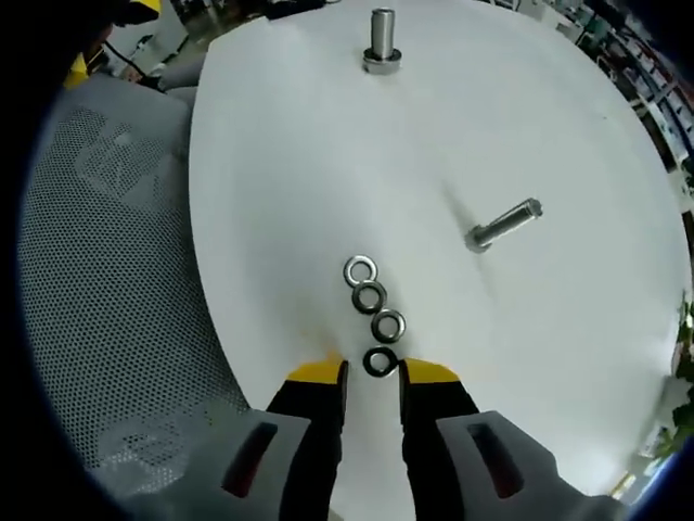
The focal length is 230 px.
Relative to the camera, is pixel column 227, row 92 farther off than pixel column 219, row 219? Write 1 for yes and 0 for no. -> 1
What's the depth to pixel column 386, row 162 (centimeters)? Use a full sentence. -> The distance from the camera to pixel column 386, row 162 comes out to 14.1 cm.
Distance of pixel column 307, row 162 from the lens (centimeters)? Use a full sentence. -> The estimated depth of pixel column 307, row 162 from the camera is 14.2 cm.
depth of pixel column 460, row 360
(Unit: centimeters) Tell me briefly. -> Pixel column 460, row 360 is at a depth of 11.9 cm.
